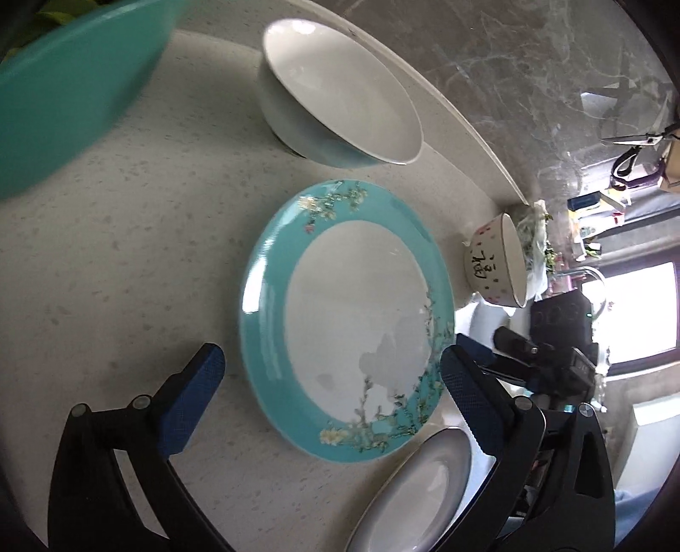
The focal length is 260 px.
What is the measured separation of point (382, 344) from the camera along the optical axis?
7.00 inches

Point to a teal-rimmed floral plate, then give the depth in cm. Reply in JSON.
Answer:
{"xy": [353, 314], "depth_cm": 16.7}

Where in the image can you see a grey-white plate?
(421, 497)

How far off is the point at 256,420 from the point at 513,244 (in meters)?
0.360

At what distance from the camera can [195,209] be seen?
0.115 m

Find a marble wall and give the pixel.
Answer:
[531, 77]

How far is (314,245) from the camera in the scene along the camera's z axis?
153 mm

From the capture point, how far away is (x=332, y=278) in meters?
0.160

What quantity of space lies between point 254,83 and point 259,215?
10.8 centimetres

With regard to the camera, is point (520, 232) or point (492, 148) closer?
point (492, 148)

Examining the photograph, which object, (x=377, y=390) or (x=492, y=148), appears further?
(x=492, y=148)

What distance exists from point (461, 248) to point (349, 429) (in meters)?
0.247

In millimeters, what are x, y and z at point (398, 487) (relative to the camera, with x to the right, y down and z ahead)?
(54, 169, 157)

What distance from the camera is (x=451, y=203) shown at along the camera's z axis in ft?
0.973

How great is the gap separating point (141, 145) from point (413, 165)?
0.813ft

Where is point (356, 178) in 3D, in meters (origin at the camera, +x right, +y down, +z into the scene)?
(0.020, -0.077, 0.193)

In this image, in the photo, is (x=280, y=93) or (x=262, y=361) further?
(x=262, y=361)

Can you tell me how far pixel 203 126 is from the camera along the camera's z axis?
0.396ft

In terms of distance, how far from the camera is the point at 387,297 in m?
0.189

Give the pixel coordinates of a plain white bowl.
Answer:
(340,89)

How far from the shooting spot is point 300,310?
0.141 meters
